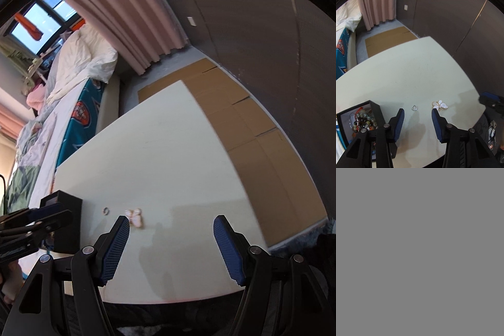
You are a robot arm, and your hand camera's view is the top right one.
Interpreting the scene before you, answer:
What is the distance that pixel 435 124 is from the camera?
0.09 m

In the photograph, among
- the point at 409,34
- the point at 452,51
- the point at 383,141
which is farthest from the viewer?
the point at 409,34

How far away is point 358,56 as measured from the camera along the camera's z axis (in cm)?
73.5

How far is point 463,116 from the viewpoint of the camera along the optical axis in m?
0.19

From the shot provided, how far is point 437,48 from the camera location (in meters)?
0.27

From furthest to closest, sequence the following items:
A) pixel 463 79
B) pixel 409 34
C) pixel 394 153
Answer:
pixel 409 34, pixel 463 79, pixel 394 153

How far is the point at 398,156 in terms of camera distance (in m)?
0.12

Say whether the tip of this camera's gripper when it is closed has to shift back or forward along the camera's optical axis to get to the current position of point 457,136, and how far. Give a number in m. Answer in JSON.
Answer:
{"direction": "back", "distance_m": 0.072}

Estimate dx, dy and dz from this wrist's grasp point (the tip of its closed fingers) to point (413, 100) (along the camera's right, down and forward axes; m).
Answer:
(-0.012, -0.004, 0.062)

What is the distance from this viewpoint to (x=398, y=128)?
7.7 centimetres

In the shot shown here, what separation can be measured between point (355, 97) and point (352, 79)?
6.6 cm

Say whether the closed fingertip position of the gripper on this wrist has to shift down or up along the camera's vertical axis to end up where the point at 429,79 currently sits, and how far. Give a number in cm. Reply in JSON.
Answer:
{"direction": "up", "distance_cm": 5.6}

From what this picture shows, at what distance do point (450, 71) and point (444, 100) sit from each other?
9.7cm

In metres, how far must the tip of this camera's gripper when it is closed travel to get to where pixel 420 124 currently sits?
0.06

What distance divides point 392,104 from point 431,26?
2.798ft

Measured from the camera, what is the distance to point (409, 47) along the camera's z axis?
0.26 meters

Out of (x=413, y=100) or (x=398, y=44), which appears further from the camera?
(x=398, y=44)

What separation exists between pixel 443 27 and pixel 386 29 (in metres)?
0.95

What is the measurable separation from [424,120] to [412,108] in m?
0.04

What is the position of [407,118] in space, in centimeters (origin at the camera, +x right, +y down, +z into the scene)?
(-2.9, 7.9, 17.1)

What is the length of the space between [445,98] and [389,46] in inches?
36.13

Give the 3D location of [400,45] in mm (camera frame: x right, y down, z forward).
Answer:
(-69, -140, 257)

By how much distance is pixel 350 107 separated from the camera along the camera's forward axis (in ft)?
0.49

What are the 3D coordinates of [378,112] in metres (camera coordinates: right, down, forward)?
(-0.086, 0.059, 0.140)

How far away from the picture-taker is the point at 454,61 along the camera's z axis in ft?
0.85

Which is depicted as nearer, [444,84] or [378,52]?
[444,84]

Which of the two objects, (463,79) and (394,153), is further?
(463,79)
